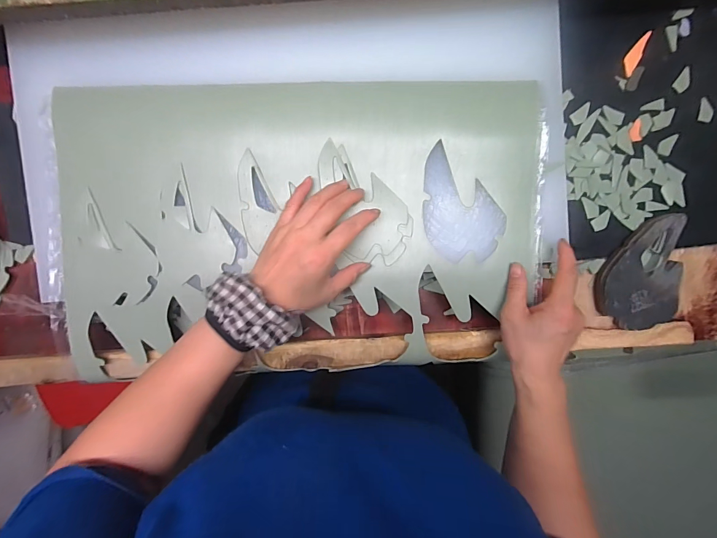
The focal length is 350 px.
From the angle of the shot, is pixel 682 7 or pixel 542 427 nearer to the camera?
pixel 542 427

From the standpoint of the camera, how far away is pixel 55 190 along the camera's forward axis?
1.295 ft

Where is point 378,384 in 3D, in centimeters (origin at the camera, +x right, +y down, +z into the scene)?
(2.2, 12.7, 38.9)

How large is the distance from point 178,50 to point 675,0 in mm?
542

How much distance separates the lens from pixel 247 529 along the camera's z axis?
0.194 metres

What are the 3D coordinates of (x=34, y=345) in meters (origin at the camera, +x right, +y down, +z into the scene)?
(-0.414, 0.098, 0.451)

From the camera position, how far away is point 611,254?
1.376 ft

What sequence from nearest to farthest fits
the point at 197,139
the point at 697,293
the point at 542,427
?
the point at 542,427 < the point at 197,139 < the point at 697,293

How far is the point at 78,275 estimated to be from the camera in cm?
39.4

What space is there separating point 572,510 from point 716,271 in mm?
335

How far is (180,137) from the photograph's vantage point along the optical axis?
383 mm

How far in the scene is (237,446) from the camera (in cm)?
23.6

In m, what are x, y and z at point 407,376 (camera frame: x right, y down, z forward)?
(0.060, 0.132, 0.436)

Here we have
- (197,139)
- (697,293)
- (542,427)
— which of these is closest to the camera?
(542,427)

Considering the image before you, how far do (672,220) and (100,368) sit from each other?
67.7cm

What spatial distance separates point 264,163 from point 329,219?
0.358 feet

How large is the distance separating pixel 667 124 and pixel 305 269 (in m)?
0.446

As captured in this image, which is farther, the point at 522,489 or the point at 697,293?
the point at 697,293

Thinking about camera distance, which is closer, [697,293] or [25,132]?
[25,132]

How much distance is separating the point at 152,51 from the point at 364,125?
225 mm

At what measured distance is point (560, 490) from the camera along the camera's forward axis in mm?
338

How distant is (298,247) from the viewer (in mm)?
334

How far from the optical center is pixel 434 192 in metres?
0.388
